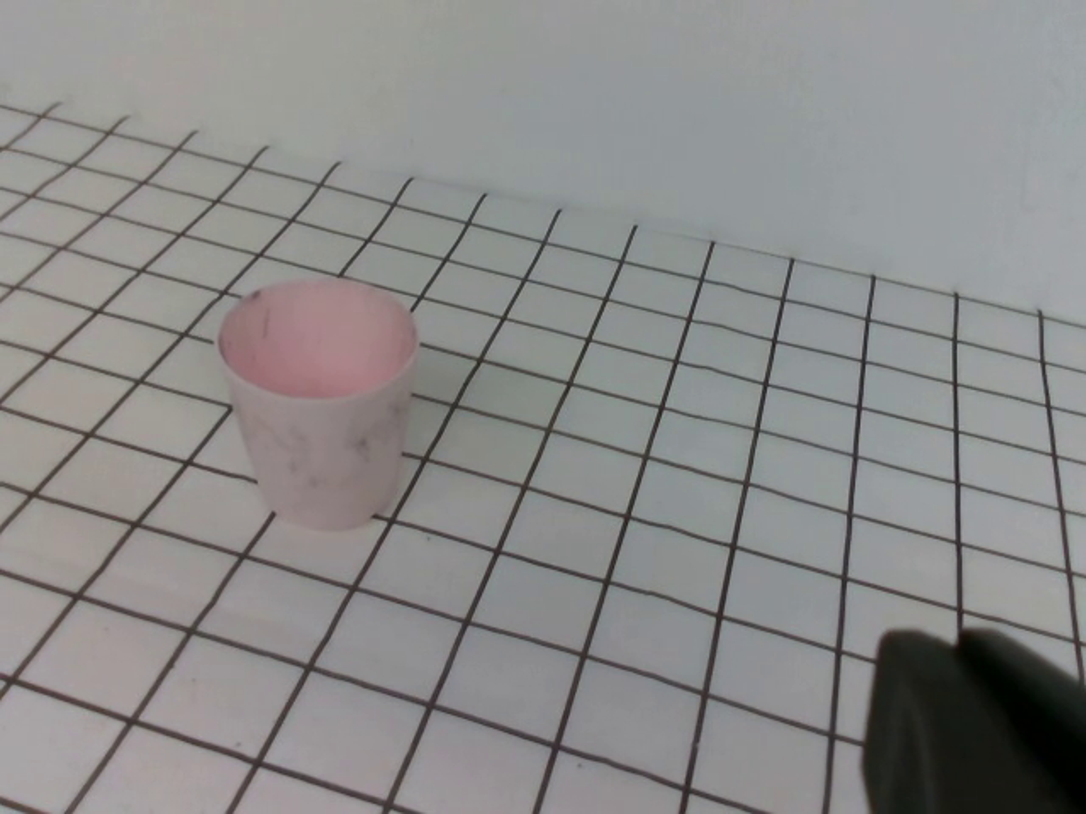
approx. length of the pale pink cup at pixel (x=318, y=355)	0.101 m
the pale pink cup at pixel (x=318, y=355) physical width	0.066 m
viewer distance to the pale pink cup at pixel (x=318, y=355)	0.427 m
